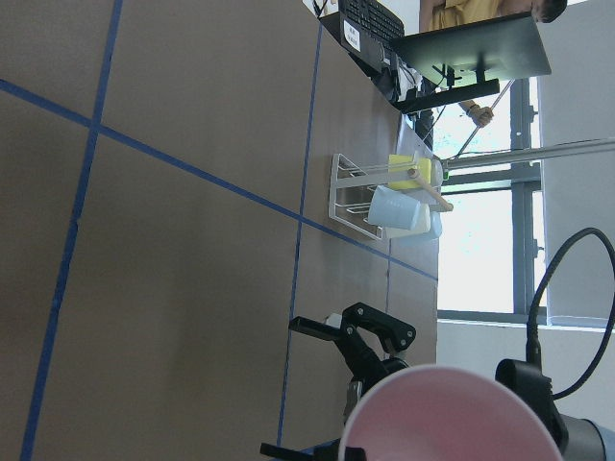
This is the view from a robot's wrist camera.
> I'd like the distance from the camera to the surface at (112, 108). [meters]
0.490 meters
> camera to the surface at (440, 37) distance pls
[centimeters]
105.7 centimeters
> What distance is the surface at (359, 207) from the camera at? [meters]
0.983 meters
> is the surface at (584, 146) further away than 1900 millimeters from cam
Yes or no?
No
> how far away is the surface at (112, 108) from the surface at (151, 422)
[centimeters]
35.9 centimeters
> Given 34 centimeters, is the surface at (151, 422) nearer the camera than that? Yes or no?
No
